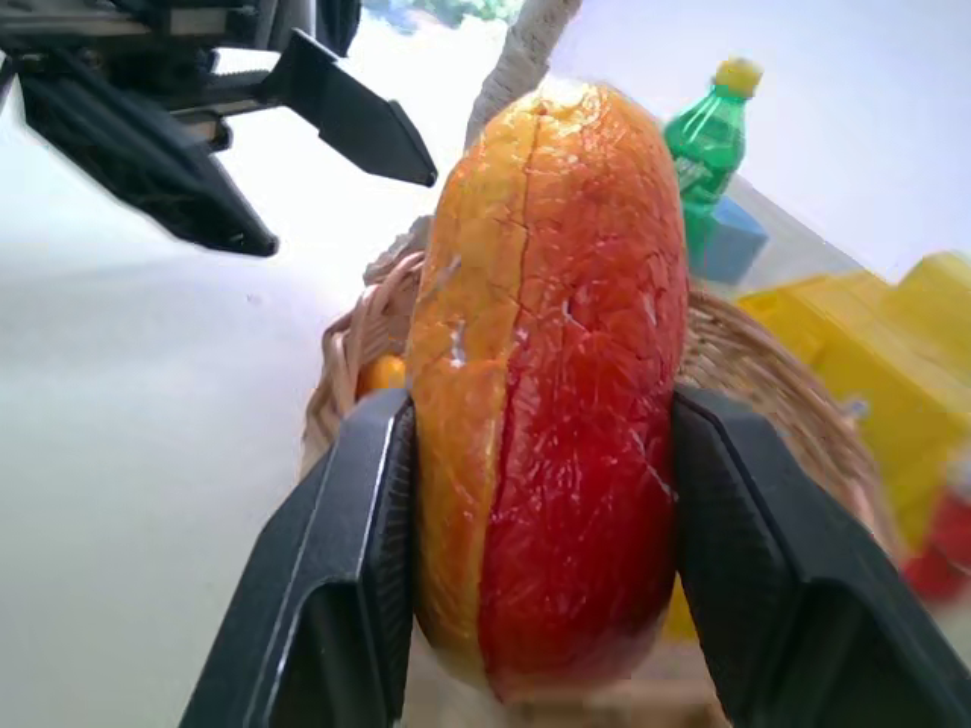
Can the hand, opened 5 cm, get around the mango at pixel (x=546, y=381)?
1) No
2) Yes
2) Yes
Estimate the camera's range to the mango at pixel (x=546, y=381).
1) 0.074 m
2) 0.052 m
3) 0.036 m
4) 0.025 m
1) 0.074 m
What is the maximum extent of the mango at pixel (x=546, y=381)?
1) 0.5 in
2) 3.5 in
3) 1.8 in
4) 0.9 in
2) 3.5 in
